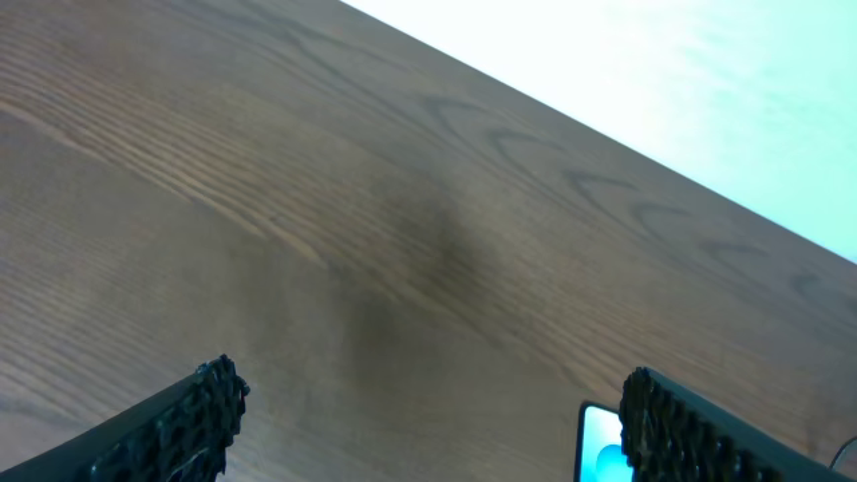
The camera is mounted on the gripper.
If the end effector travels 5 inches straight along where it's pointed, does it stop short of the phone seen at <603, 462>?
yes

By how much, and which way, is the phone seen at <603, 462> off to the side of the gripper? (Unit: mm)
153 millimeters right, more or less.

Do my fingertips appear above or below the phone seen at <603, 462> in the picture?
The fingertips appear above the phone seen at <603, 462> in the picture.

